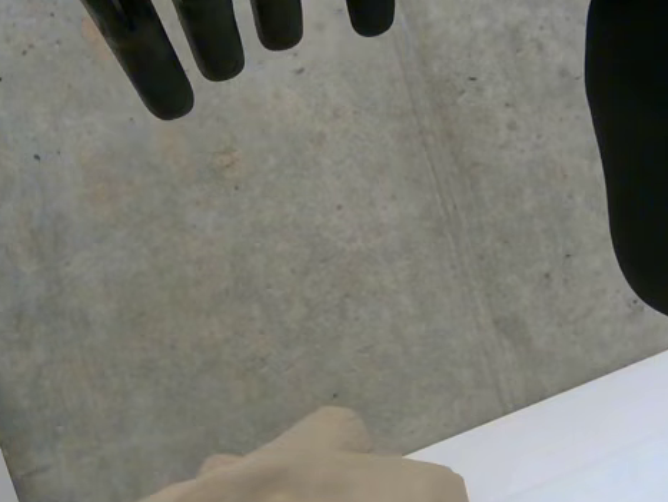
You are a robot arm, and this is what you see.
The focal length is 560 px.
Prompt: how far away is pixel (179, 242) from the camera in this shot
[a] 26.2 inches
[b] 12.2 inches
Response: a

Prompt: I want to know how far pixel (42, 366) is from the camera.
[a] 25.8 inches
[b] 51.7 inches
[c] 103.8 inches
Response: a

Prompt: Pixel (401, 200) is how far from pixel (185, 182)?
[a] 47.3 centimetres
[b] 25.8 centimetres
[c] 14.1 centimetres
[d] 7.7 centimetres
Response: b

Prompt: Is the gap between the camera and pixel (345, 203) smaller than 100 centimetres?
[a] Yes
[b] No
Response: a

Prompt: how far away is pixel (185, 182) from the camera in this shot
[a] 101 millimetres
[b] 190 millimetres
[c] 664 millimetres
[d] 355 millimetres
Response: c

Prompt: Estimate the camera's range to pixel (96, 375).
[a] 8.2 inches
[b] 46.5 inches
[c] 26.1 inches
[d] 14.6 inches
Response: c

